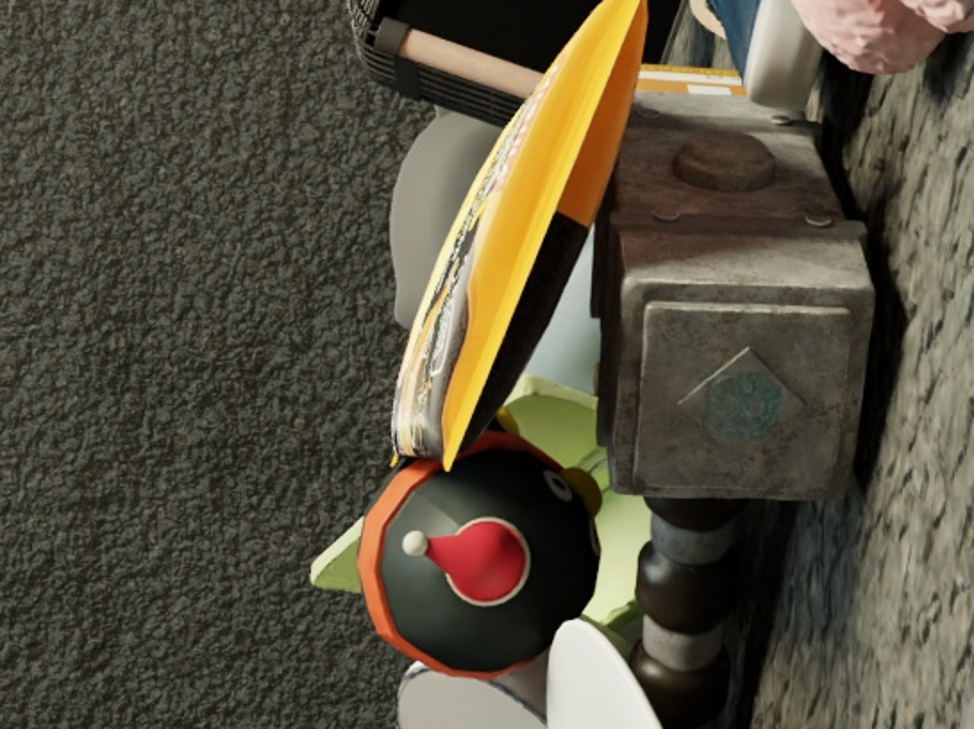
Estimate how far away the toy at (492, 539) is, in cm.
64.2
